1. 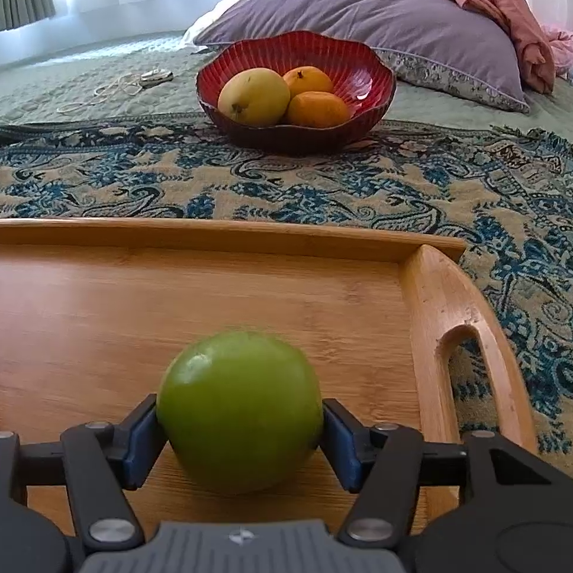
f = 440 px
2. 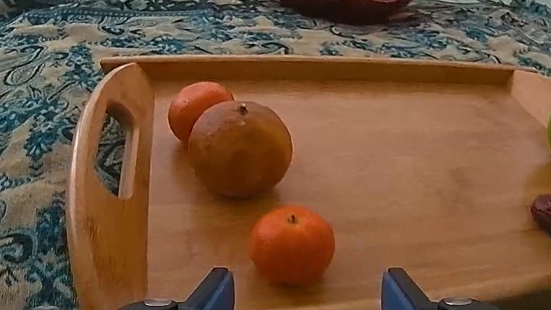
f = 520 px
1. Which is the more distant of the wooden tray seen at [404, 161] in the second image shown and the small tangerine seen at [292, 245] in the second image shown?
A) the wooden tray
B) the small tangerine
A
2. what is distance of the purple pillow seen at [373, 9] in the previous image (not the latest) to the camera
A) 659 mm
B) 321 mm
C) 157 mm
A
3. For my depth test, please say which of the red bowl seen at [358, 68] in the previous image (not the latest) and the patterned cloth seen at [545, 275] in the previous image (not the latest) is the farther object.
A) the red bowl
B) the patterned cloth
A
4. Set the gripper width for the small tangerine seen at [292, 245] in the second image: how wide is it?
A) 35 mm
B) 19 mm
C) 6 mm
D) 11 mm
A
